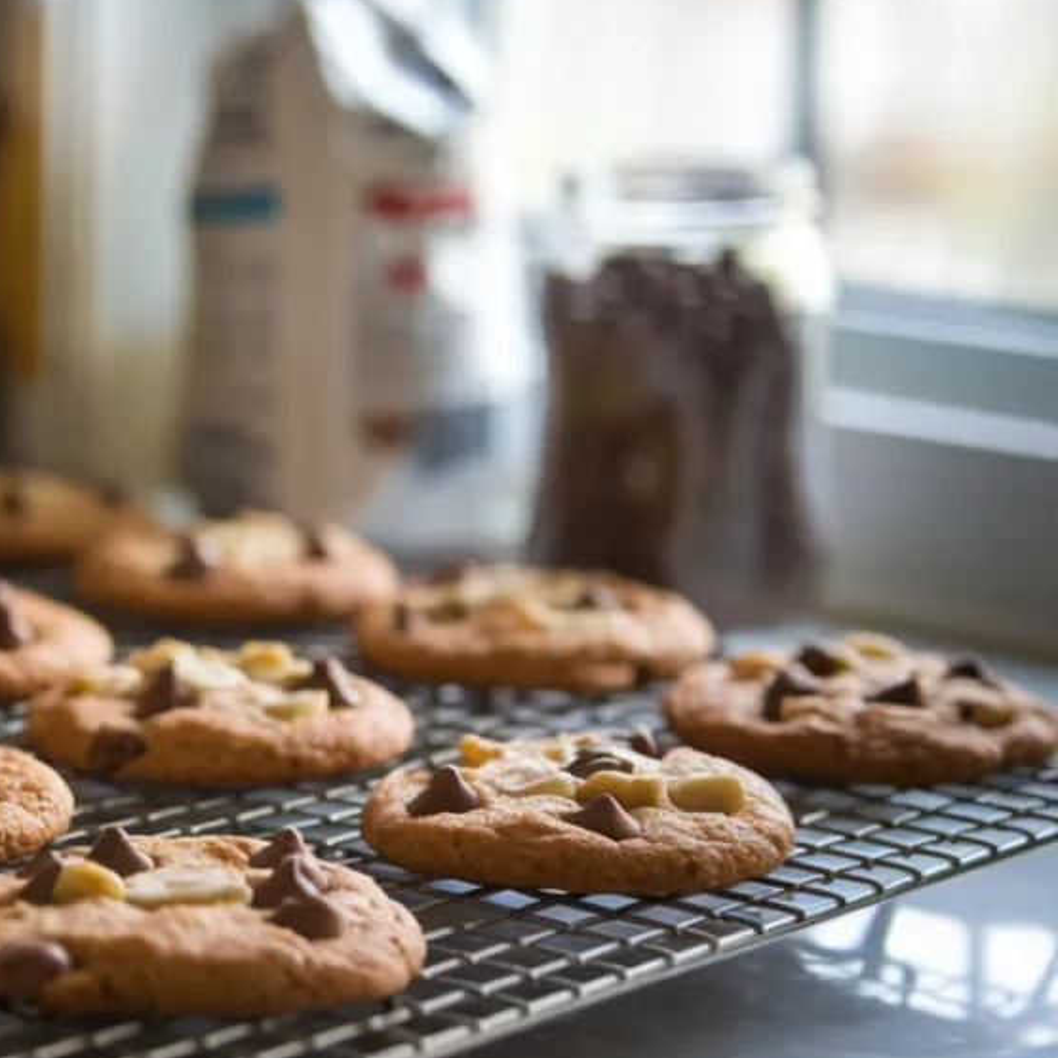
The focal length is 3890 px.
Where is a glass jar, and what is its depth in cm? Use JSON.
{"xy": [689, 383], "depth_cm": 123.6}
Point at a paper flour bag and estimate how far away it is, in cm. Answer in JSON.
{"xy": [356, 257], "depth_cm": 134.3}
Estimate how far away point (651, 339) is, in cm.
123.7
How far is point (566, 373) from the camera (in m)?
1.265
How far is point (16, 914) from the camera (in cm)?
96.3
